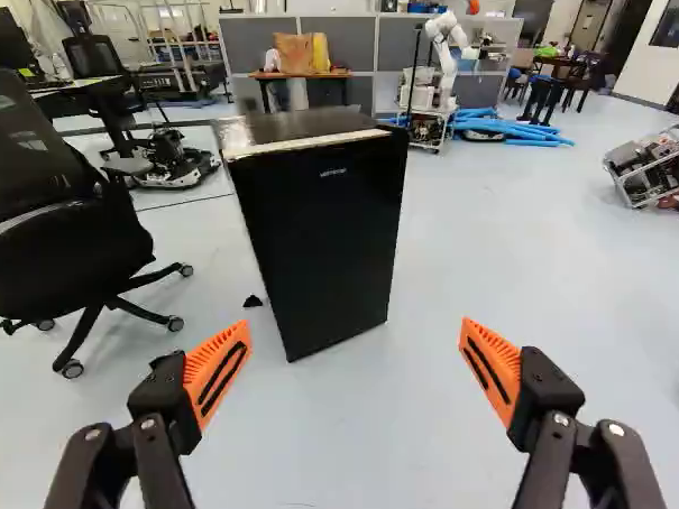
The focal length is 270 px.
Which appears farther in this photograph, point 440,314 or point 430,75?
point 430,75

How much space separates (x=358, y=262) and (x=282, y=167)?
40.1cm

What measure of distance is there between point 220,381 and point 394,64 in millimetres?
3849

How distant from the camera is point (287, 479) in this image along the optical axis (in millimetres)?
768

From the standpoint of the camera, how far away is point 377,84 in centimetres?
330.6

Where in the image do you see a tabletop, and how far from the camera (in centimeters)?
(305,75), 259.9 centimeters

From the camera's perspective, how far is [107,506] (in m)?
0.092

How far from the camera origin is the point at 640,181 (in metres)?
1.931

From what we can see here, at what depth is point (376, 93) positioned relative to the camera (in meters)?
3.372

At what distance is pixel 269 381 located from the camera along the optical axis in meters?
1.009

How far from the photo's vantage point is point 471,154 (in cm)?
296.3

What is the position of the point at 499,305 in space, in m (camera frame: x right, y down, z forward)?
(0.783, 0.250, 1.250)

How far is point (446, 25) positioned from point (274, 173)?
8.909 feet

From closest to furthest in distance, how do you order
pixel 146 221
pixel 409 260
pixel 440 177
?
pixel 409 260
pixel 146 221
pixel 440 177

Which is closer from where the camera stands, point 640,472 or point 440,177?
point 640,472

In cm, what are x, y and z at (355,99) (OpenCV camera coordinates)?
(19.9, -191.8, 339.7)

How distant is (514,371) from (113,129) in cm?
294.3

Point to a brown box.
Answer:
[293,53]

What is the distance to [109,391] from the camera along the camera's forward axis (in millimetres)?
1013
